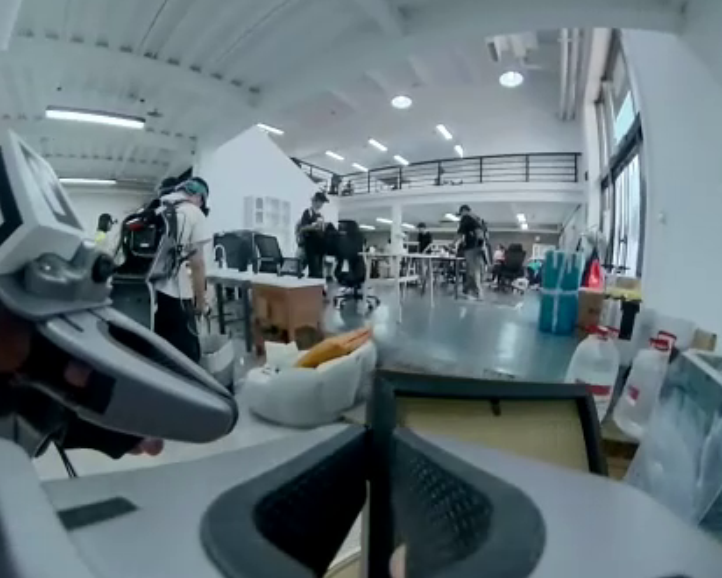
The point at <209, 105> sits 2877 millimetres from the camera.
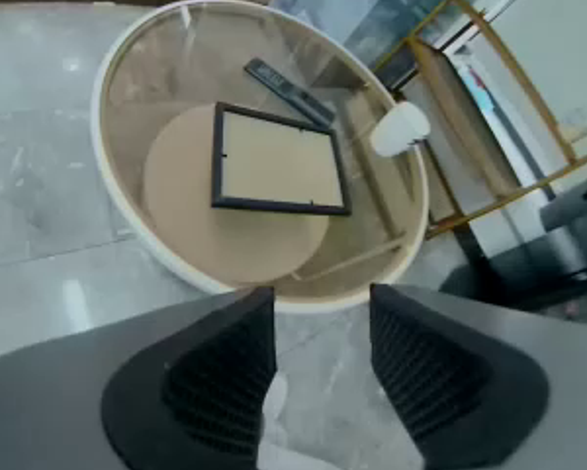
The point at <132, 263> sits 653 millimetres from the camera.
